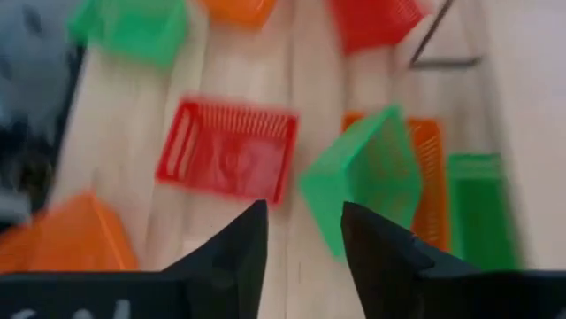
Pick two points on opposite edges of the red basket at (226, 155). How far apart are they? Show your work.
Actual span: about 11.7 cm
Edge pixels: (219, 192), (235, 104)
Span in pixels = sqrt((235 - 219)^2 + (192 - 104)^2) = 89 px
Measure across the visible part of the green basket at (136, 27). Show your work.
Actual span: about 16.5 cm
Edge pixels: (71, 34), (186, 34)
Span in pixels = 186 - 71 = 115 px
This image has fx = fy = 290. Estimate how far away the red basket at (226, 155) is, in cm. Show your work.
Distance from the camera = focal length * actual span / span in pixels = 290 * 11.7 / 89 = 38.1 cm
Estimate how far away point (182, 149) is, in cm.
37.6
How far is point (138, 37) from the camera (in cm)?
46.2
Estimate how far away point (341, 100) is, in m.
0.41
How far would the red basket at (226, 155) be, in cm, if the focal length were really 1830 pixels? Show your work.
Distance from the camera = focal length * actual span / span in pixels = 1830 * 11.7 / 89 = 240.6 cm
